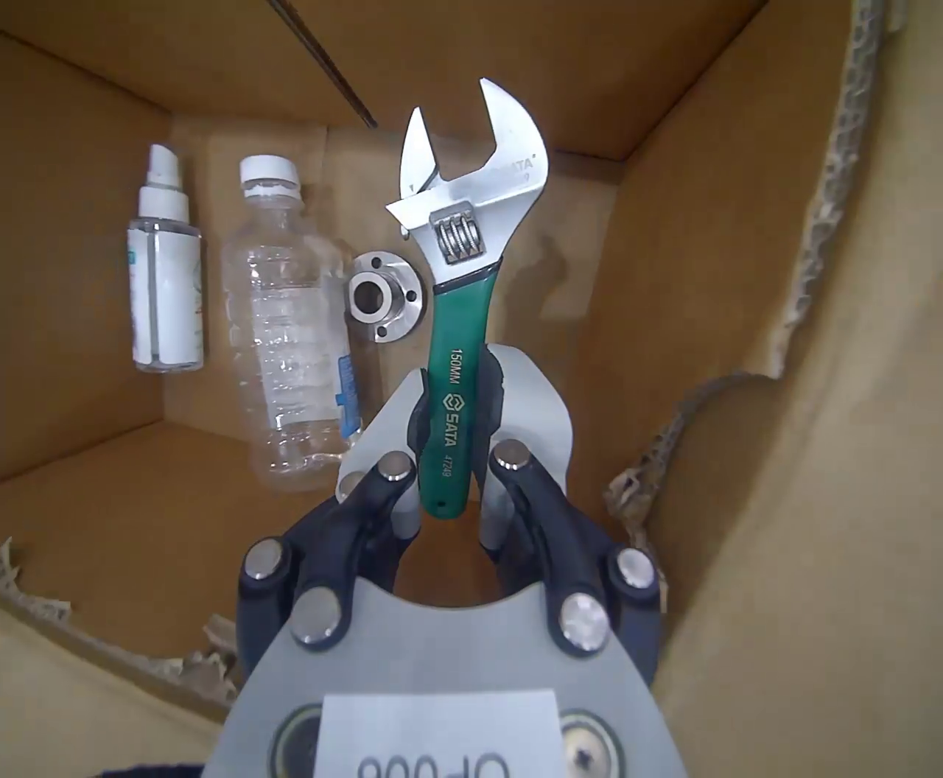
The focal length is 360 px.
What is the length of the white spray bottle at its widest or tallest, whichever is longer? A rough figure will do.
14 cm, roughly.
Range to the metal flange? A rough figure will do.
It's 20 cm away.
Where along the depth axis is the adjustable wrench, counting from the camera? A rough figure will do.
It's roughly 10 cm from the lens.
